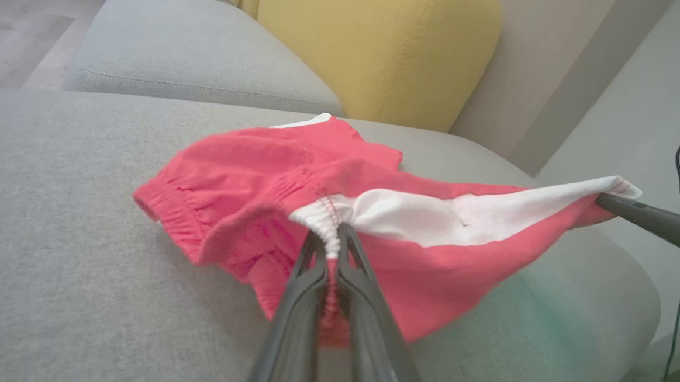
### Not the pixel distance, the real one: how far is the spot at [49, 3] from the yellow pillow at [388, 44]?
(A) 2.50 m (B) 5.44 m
(A)

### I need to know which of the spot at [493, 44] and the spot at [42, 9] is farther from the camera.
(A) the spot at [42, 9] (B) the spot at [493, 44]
(A)

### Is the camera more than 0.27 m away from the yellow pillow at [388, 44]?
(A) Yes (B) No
(A)

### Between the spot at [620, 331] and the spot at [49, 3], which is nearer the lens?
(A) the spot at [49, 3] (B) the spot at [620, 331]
(B)

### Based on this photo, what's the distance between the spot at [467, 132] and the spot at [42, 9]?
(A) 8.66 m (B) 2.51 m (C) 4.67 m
(B)

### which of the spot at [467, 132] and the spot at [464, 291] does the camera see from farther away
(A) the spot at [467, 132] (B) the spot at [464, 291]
(A)

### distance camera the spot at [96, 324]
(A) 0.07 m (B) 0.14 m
(B)

